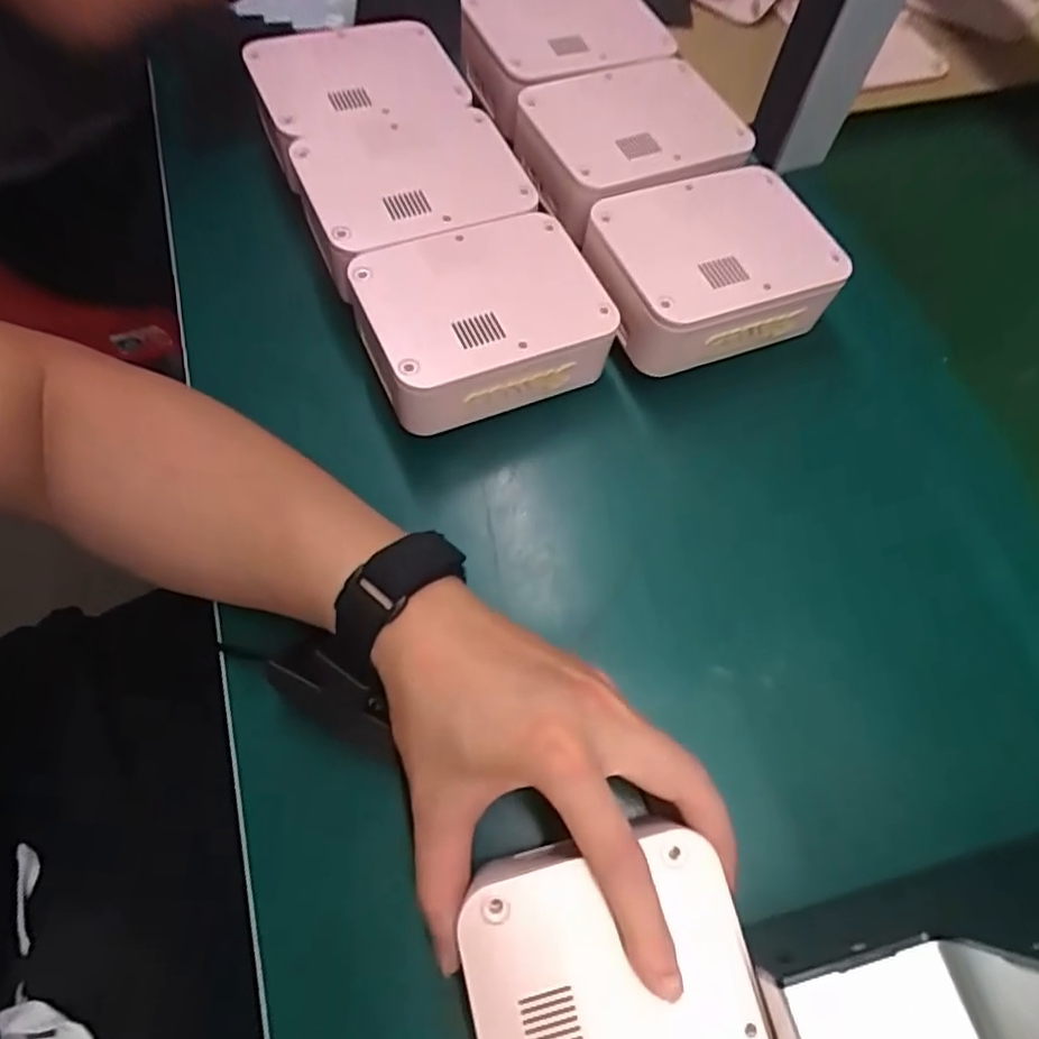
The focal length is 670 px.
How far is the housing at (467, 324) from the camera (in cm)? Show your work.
Endpoints: (367, 353), (598, 278)
Real size ~ 13.5 cm
Size in the image = sqrt((598 - 367)**2 + (353 - 278)**2) = 243 px
Distance from the camera = focal length * real size / size in the image = 670 * 13.5 / 243 = 37.2 cm
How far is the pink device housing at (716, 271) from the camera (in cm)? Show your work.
Endpoints: (619, 332), (851, 260)
Real size ~ 14.0 cm
Size in the image = sqrt((851 - 619)**2 + (332 - 260)**2) = 243 px
Distance from the camera = focal length * real size / size in the image = 670 * 14.0 / 243 = 38.6 cm
